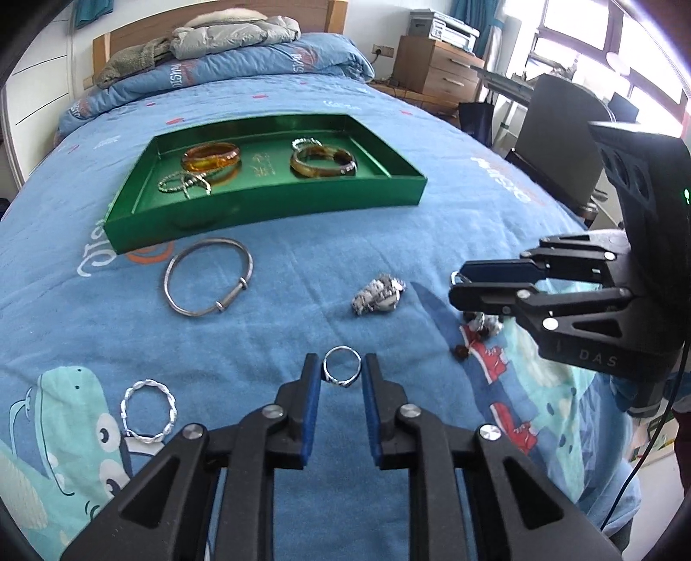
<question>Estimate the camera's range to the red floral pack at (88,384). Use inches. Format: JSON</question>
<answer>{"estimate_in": null}</answer>
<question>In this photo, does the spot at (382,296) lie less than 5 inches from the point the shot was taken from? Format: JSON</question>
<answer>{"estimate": false}</answer>
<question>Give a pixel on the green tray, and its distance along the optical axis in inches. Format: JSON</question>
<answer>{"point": [267, 203], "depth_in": 8}</answer>
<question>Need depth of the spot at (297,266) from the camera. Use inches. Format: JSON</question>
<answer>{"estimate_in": 7}</answer>
